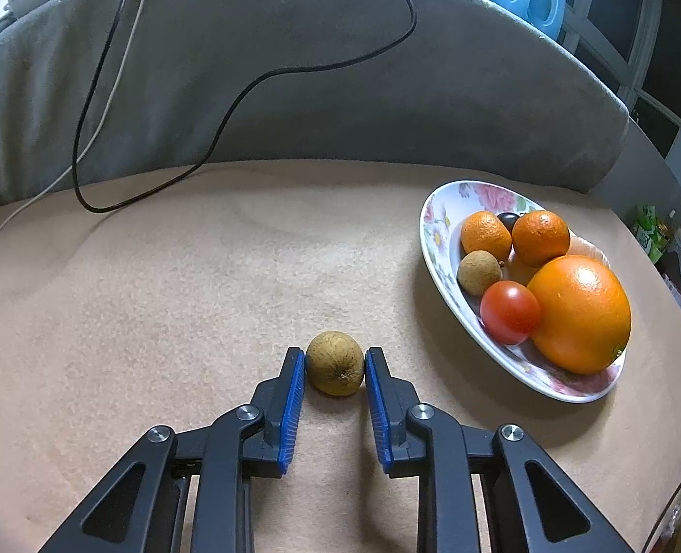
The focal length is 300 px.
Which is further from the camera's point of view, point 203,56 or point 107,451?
point 203,56

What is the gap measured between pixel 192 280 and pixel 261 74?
6.16 inches

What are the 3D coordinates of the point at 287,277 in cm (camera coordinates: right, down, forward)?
(-2.9, 0.1, 15.9)

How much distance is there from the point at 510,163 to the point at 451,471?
34.7 cm

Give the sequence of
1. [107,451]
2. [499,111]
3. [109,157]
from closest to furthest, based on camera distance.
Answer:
[107,451]
[109,157]
[499,111]

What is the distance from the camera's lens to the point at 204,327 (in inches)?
5.18

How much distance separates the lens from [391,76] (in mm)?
199

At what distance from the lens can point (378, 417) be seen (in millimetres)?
82

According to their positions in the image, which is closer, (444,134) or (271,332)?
(271,332)

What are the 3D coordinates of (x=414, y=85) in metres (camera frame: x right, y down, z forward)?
(0.063, -0.161, 0.208)

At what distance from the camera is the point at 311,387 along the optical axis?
12.3cm

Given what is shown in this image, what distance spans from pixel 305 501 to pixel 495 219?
0.187 meters

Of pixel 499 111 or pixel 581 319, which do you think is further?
pixel 499 111

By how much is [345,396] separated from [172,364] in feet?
0.262

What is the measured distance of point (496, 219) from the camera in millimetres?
173

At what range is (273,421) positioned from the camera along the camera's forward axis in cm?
7.4

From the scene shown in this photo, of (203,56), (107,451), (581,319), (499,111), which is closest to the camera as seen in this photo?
(107,451)

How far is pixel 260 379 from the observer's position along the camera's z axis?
12.1 centimetres

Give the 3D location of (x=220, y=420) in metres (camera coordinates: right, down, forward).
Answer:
(-0.034, 0.041, 0.072)

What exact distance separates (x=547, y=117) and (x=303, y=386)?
1.191 feet

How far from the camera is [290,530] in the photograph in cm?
8.1

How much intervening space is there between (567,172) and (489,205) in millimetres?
247

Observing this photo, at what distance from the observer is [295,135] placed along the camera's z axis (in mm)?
226
